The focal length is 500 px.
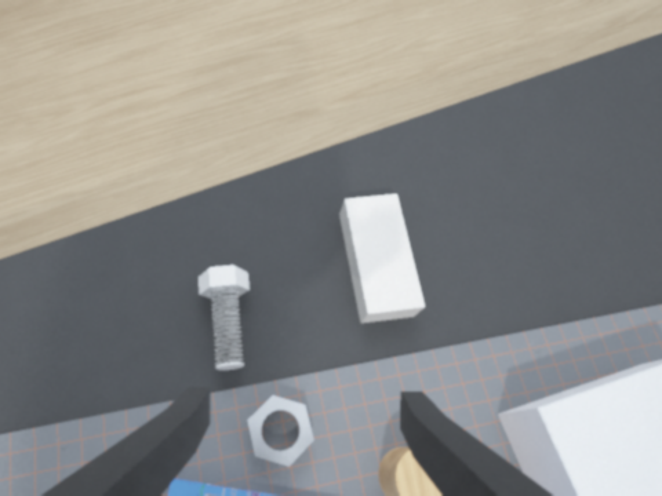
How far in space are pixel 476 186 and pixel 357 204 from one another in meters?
0.119

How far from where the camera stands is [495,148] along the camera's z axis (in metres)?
0.455

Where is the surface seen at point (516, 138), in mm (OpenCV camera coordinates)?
(167, -99, 462)

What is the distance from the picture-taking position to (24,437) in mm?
311

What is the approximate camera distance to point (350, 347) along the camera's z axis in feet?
1.207

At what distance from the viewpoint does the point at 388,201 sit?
38.7cm

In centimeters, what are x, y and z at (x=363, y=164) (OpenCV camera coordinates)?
(2.7, -7.2, 43.0)

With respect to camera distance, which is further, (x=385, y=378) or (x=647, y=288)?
(x=647, y=288)

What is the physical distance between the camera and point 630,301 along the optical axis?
0.414m

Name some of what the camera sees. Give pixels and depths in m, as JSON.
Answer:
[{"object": "bolt", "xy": [225, 312], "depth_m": 0.341}, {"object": "block", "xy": [379, 259], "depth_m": 0.367}, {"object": "cylinder", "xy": [403, 476], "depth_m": 0.293}, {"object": "nut", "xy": [302, 423], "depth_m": 0.321}, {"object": "box", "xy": [632, 434], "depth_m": 0.313}]

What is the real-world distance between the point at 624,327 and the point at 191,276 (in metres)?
0.336

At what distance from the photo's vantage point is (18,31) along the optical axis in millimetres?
1332

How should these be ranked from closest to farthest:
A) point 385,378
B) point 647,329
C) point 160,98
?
point 385,378, point 647,329, point 160,98

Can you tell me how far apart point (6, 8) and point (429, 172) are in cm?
150.3

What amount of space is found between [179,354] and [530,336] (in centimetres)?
26.1

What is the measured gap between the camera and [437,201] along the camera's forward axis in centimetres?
42.6

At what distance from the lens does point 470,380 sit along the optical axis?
0.368m
